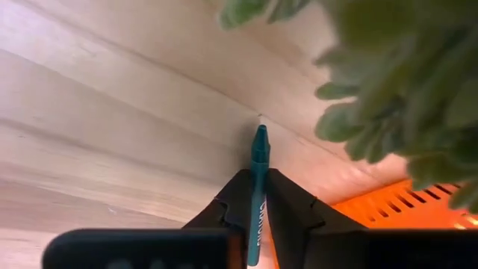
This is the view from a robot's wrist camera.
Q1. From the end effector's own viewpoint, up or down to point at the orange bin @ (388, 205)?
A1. Down

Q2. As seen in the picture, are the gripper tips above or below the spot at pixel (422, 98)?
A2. Below

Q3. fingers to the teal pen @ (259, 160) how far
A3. Around 0.016 meters

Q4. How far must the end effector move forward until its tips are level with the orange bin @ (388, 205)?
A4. Around 0.007 meters

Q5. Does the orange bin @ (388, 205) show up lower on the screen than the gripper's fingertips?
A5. Yes

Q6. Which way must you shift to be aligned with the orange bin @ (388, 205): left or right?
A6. Right

